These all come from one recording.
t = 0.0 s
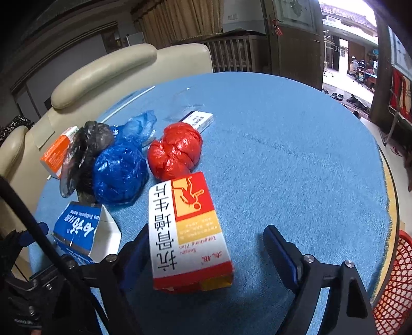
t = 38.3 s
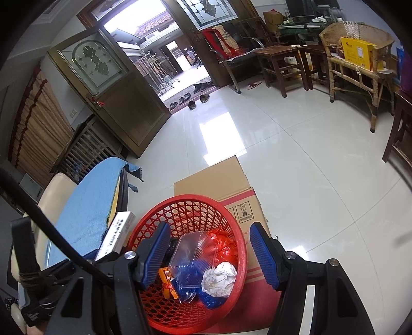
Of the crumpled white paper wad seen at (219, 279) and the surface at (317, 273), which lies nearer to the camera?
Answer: It's the surface at (317, 273).
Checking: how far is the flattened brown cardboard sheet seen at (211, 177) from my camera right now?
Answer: I'd estimate 46.6 centimeters.
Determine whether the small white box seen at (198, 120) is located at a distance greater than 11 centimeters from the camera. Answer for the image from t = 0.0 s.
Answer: Yes
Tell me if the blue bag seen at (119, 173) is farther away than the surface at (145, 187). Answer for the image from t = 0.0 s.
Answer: No
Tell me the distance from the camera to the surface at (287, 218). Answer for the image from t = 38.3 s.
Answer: The depth is 71.5 centimeters.
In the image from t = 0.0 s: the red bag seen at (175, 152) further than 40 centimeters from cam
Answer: No
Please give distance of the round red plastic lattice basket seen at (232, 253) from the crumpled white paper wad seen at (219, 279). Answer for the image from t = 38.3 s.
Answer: 4.9 centimeters or so.
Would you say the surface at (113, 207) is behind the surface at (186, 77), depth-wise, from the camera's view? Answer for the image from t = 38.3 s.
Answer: No
